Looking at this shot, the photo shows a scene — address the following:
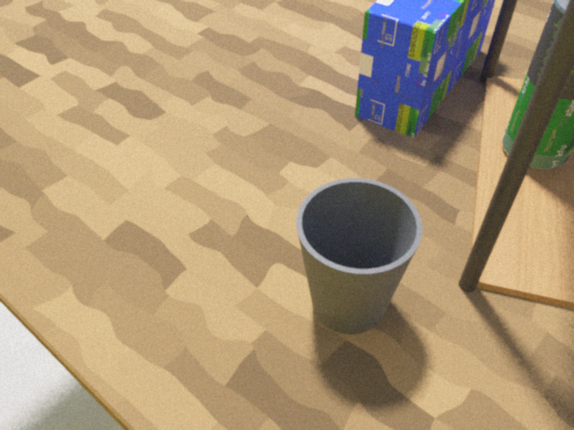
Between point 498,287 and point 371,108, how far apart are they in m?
0.194

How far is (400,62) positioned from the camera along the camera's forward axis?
16.98 inches

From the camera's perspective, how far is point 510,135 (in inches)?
17.10

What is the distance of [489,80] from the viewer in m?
0.519

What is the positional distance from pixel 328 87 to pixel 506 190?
268 mm

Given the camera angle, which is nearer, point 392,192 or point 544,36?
point 392,192

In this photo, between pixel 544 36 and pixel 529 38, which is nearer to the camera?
pixel 544 36

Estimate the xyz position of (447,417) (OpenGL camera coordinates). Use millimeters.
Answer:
(93, -117, -314)

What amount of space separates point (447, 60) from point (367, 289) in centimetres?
25.7

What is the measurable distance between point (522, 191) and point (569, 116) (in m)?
0.065

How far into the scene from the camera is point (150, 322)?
357mm

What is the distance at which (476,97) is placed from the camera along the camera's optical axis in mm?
512

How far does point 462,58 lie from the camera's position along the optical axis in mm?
506

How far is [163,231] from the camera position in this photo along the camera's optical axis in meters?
0.409

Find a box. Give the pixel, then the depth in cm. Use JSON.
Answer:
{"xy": [415, 57], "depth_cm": 42.1}

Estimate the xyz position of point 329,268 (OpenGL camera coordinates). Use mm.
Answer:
(22, -28, -286)

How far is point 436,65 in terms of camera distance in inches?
17.23
